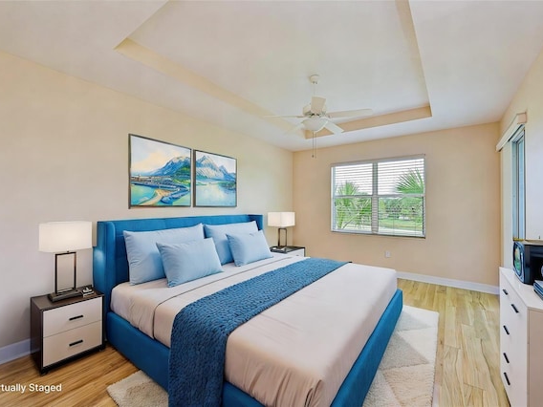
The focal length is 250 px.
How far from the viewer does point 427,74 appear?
2.38m

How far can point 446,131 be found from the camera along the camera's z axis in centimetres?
401

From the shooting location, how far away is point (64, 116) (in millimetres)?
2474

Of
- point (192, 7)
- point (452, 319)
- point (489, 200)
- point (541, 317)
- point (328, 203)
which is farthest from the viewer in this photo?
point (328, 203)

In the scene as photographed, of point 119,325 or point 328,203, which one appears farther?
point 328,203

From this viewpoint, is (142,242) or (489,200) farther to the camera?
(489,200)

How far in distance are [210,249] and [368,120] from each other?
3128 mm

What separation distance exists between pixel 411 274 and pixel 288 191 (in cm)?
285

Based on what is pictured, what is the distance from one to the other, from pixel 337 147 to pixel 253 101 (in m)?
2.33

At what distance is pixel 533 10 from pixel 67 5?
9.91 feet

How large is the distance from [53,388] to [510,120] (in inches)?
199

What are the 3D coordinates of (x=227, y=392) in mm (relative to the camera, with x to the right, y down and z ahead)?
(-242, 1040, 1404)

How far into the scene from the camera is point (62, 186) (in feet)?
8.07

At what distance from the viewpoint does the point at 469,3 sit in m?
1.54

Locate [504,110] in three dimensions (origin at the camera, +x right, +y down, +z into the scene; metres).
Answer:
(3.01, -1.20, 3.17)

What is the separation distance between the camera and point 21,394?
1.84 m

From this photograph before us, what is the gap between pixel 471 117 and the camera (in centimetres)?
344

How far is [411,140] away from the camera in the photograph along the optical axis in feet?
14.2

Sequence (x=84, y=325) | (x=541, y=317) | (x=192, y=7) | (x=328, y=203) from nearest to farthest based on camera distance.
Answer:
(x=541, y=317), (x=192, y=7), (x=84, y=325), (x=328, y=203)

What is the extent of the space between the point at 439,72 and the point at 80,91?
3.47 meters

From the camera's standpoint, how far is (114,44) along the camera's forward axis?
2053mm

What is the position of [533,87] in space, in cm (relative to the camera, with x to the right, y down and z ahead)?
(231, -102, 215)
